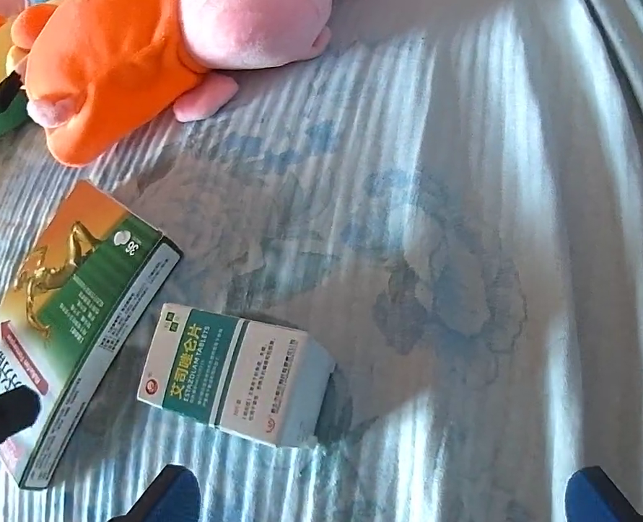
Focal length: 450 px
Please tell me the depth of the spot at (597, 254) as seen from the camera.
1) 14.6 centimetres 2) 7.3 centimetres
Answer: 1)
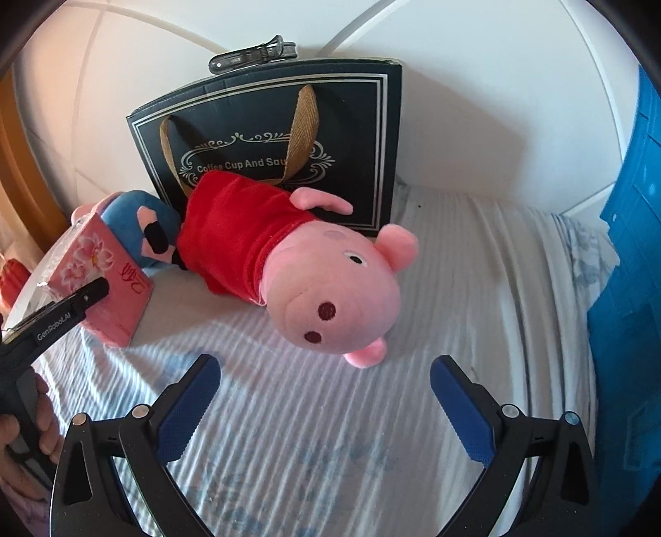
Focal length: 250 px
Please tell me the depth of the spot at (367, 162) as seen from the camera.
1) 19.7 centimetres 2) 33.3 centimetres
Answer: 1)
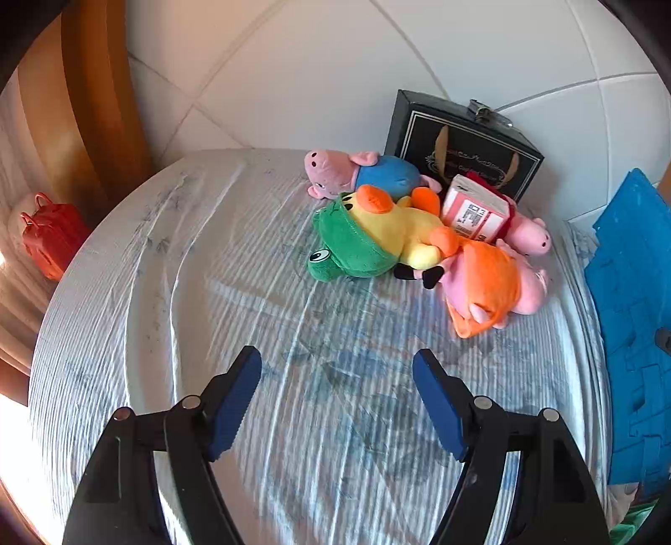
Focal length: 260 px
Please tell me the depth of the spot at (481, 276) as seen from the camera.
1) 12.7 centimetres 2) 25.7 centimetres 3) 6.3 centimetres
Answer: 2)
